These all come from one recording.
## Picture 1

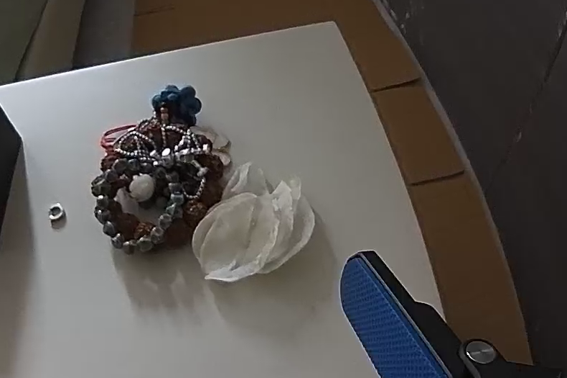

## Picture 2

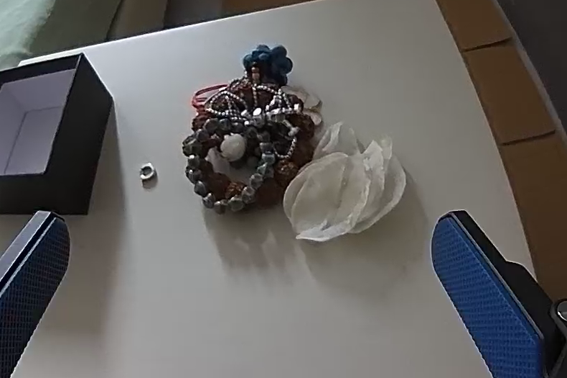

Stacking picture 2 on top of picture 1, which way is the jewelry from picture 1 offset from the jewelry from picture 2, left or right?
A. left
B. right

A

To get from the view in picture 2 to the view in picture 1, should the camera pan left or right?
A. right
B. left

A

